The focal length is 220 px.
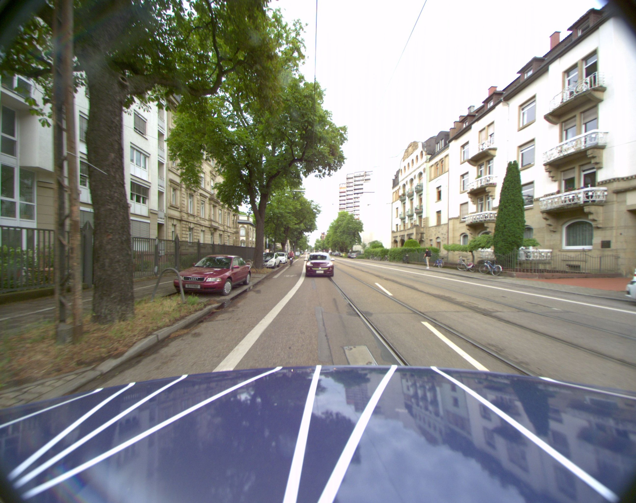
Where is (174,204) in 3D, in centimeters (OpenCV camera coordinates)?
(-1497, -514, 2306)

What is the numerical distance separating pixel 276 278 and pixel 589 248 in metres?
20.3

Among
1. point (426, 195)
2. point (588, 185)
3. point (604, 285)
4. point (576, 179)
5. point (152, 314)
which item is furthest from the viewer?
point (426, 195)

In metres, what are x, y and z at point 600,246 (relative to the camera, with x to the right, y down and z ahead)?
(17.28, -0.47, 13.71)

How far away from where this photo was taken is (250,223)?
5201cm

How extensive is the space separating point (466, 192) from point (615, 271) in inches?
603

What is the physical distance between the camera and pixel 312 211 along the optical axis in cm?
3168

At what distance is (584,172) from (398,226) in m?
28.9

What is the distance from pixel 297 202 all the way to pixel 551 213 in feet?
84.0

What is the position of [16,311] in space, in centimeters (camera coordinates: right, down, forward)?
(-743, 141, 548)

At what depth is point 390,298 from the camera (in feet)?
25.3

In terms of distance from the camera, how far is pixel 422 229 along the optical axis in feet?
112

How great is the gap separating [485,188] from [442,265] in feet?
30.4

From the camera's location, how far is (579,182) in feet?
49.1

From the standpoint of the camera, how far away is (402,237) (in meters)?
38.4

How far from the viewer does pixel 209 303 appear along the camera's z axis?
7476mm

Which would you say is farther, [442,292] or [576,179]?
[576,179]

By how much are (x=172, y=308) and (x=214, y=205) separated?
97.9 ft

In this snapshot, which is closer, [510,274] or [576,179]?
[510,274]

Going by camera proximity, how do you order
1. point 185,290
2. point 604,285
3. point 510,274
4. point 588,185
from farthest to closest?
point 588,185 > point 510,274 > point 604,285 > point 185,290

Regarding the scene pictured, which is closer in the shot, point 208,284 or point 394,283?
point 208,284

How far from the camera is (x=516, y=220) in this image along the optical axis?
14128mm

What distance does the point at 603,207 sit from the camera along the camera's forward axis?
1360cm
